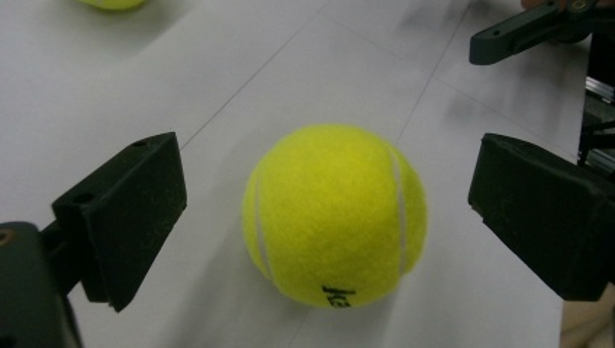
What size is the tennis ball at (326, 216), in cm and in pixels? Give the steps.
Physical size: about 6.0 cm
Opposite edges: (242, 216), (425, 216)
Size in pixels = 425 - 242 = 183 px
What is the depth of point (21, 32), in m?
0.168
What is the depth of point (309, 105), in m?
0.184
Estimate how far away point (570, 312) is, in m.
0.154
